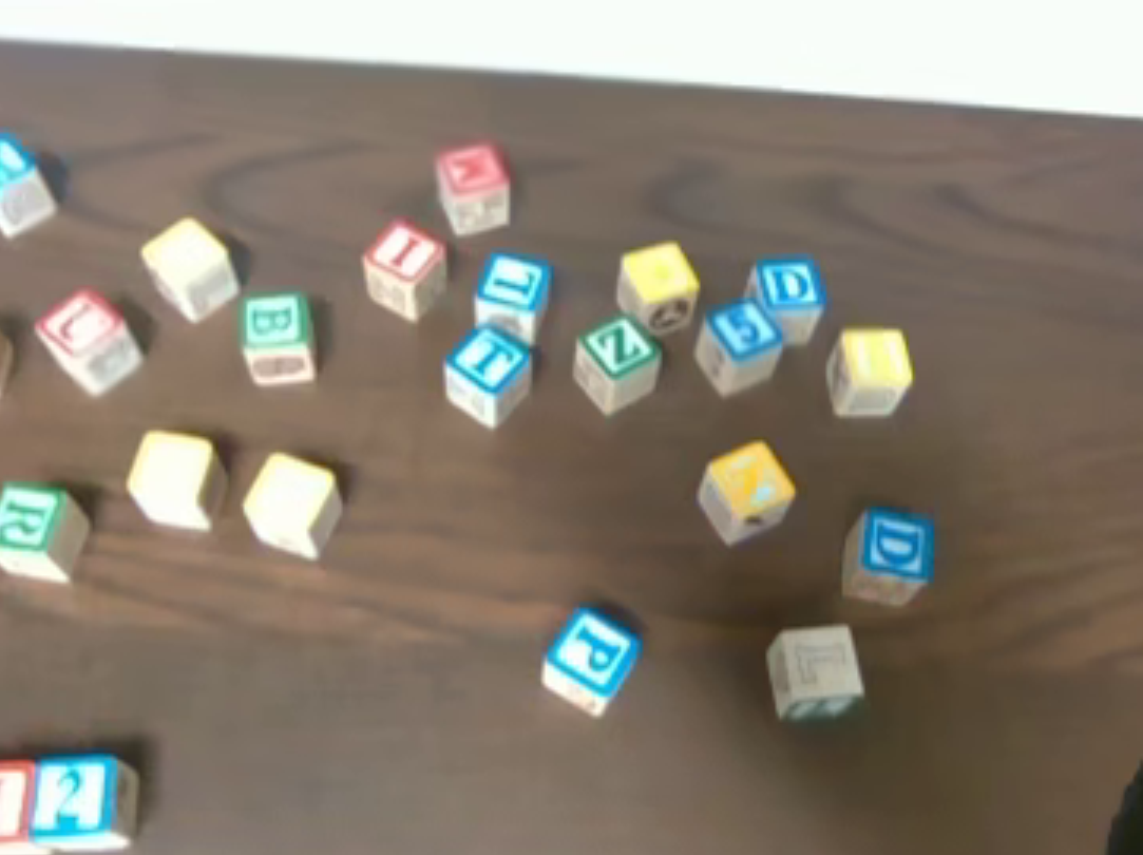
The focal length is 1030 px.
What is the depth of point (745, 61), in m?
0.587
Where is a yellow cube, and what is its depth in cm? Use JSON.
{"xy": [660, 283], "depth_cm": 50.1}
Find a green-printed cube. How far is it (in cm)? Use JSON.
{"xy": [33, 536], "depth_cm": 42.8}
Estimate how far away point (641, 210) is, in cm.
55.8
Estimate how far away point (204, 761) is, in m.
0.426
